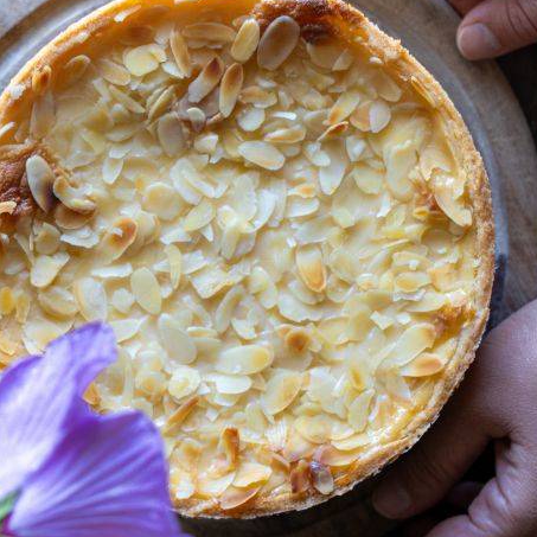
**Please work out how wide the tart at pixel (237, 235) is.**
I'd put it at 184 mm.

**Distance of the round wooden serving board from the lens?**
About 575 mm from the camera.

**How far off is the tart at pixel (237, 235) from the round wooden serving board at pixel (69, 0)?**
I get 112 mm.

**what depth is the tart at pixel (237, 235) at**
537 mm, roughly.

